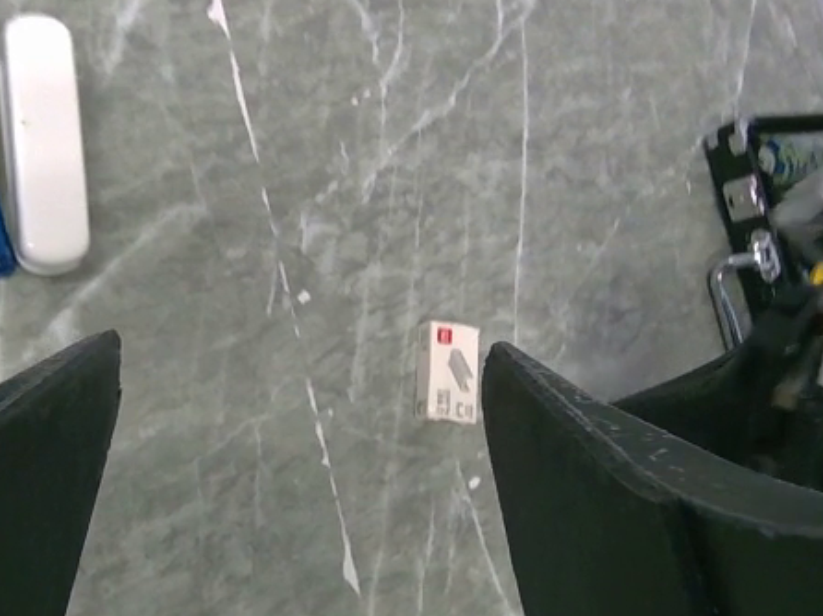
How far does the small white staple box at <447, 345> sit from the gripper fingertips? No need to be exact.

25 centimetres

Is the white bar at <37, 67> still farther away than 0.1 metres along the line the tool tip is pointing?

Yes

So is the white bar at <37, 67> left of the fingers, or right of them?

Left

